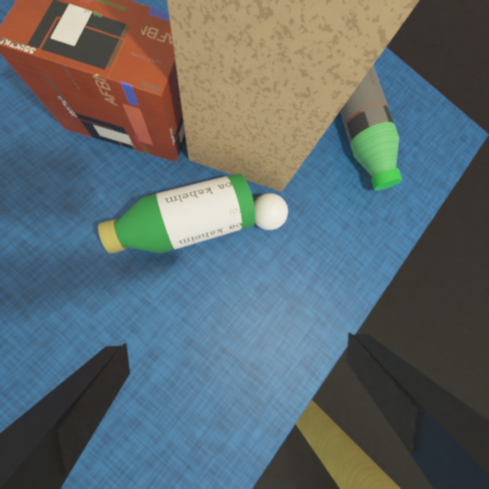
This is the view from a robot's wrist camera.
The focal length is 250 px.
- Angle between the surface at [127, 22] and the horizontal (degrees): 0
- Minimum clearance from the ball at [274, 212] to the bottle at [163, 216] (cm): 0.4
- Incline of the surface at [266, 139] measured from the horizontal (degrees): 90
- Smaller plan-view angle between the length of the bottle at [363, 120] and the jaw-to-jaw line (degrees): 80
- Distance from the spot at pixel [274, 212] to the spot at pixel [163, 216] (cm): 10.9
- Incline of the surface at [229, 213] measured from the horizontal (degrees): 35
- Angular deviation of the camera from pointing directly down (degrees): 14
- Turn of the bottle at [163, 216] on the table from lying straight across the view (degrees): 19
